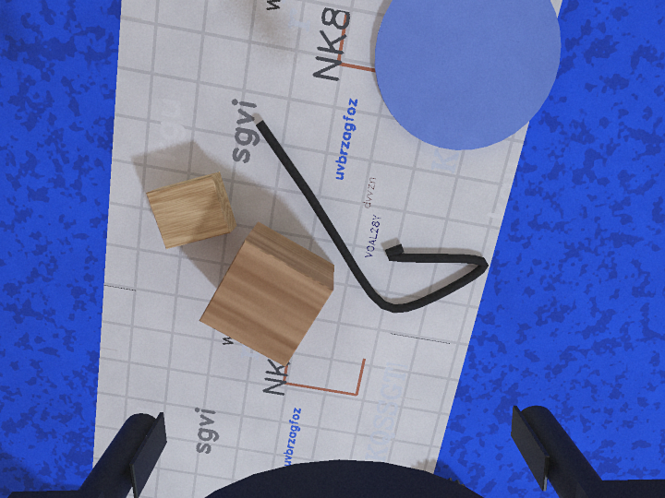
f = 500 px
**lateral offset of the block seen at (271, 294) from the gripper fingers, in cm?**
Left 3.1 centimetres.

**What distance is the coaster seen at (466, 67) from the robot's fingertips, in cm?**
18.6 centimetres.

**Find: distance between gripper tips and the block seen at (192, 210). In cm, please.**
14.5 centimetres.

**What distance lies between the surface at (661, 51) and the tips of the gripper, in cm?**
24.5 centimetres.

